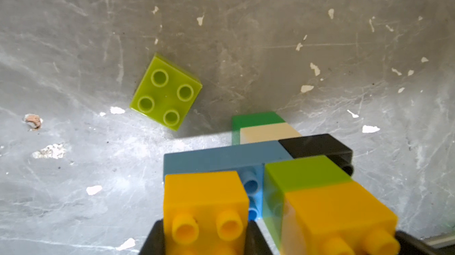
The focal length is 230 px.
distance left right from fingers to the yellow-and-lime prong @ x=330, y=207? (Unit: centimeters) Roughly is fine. Close to 5 centimeters to the right.
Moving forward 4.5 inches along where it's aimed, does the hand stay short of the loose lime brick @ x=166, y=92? Nope.
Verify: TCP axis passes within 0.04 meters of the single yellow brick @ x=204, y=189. Yep.
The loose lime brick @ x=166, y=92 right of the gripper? Nope.
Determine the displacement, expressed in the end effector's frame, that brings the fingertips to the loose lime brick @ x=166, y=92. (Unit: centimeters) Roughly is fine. Move the gripper 2 centimeters to the left, 4 centimeters up and 6 centimeters forward.
